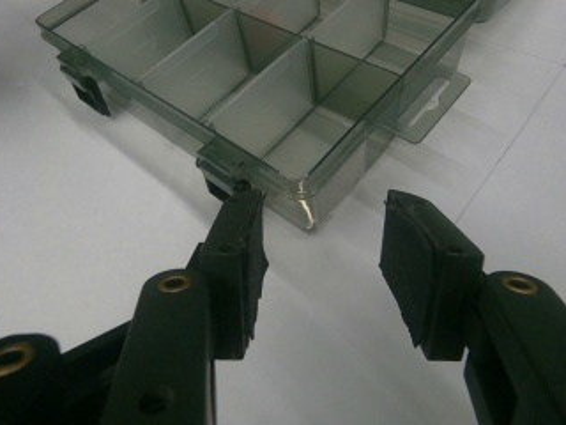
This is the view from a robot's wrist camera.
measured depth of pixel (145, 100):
172 mm
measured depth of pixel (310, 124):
196 mm
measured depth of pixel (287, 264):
161 mm
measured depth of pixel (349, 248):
160 mm
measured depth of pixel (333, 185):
149 mm
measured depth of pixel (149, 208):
188 mm
